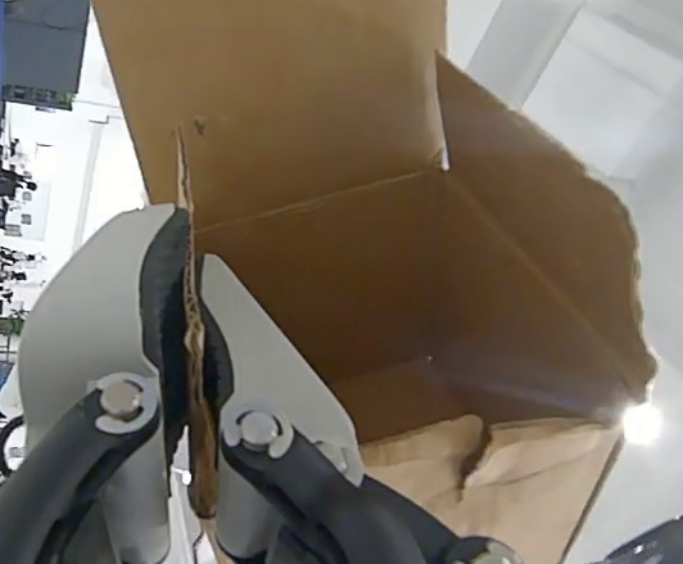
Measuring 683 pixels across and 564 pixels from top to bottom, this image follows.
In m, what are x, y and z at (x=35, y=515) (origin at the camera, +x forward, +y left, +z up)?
(0.068, 0.036, -0.029)

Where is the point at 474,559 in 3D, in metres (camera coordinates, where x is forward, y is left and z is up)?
(0.081, -0.016, -0.034)

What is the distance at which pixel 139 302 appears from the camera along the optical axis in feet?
0.332

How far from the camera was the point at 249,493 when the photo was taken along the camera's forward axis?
83 millimetres

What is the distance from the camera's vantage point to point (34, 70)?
4819 millimetres

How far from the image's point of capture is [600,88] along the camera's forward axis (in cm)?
484.3

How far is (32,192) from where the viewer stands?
6.166m

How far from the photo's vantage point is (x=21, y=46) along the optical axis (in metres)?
4.611

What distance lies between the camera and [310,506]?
79mm

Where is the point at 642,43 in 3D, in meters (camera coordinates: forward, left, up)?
(4.569, -1.998, 1.609)

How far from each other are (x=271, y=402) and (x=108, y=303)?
3.3 cm

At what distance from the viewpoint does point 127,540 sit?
0.086m

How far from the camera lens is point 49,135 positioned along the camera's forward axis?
6102 millimetres
